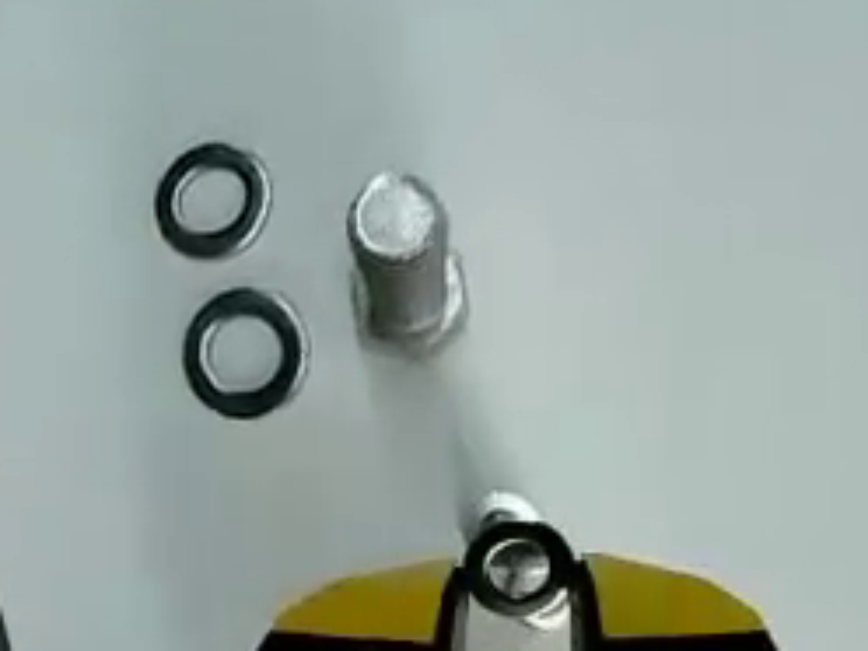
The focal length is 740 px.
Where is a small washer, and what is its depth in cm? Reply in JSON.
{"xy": [243, 302], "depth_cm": 19.6}
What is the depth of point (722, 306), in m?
0.204
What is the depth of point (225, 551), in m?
0.174
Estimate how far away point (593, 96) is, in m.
0.225
